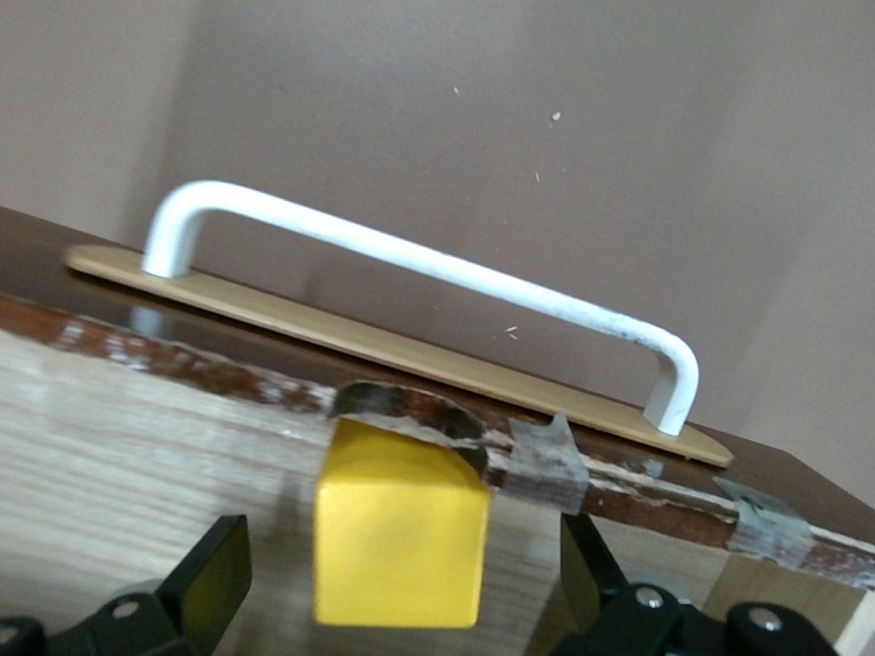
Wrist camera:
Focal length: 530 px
Input: How much should the claw move across and up or down to aim at the handle seen at (425,267)? Tell me briefly.
Output: Just 0.7cm right and 7.9cm up.
Input: How far is the yellow block seen at (401,528) from where the fingertips are? Tell me briefly.
Output: Around 3.7cm to the yellow block seen at (401,528).
